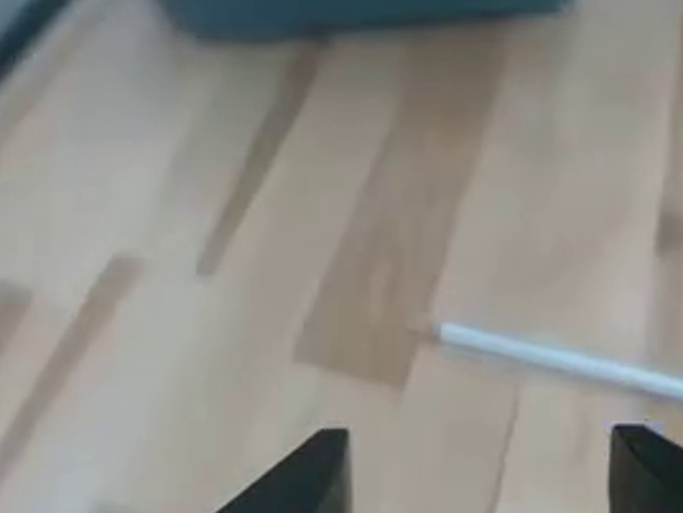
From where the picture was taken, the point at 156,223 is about 36.8 centimeters away.
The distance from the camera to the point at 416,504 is 28.8 centimeters.
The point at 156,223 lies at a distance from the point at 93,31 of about 13.9 centimeters.
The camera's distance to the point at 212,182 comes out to 38.4 centimeters.
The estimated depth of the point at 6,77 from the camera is 42.6 centimeters.
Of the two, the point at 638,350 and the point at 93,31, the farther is the point at 93,31.
